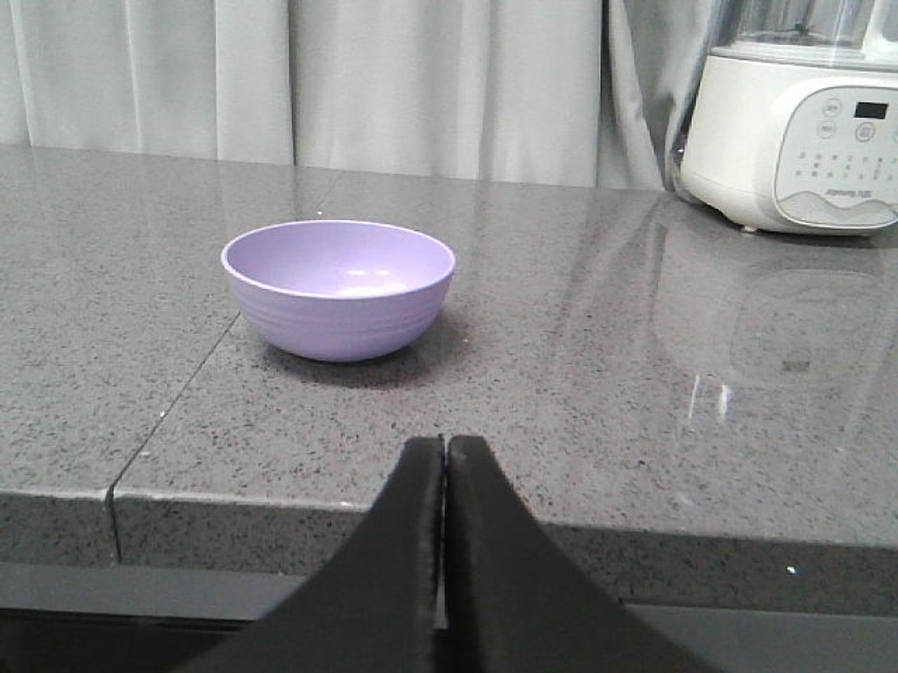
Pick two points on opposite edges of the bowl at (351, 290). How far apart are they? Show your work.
True size ≈ 11.4 cm
Endpoints: (232, 290), (446, 290)
Size in the image = 446 - 232 = 214 px
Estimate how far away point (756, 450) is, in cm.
34.9
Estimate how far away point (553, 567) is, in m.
0.078
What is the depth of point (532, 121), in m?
0.855
